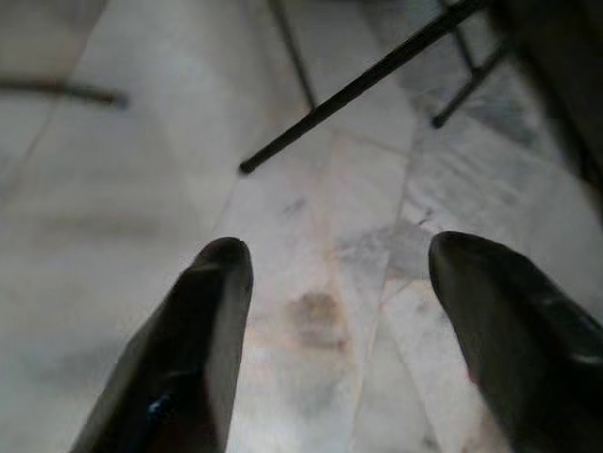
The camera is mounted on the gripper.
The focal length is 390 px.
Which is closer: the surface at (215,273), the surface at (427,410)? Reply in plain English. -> That's the surface at (215,273).
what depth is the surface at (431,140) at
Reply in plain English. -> Estimated at 82.3 centimeters.
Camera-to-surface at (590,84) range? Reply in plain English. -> Close to 87.2 centimeters.
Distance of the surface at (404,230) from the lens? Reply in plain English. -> Its depth is about 76.7 centimeters.
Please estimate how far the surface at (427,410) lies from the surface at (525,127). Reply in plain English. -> Around 65.4 centimeters, point to point.
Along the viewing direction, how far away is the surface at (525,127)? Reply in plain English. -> Roughly 87.9 centimeters.
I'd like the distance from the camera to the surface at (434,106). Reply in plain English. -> Close to 83.8 centimeters.
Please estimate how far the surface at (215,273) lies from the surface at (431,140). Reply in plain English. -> My estimate is 82.8 centimeters.
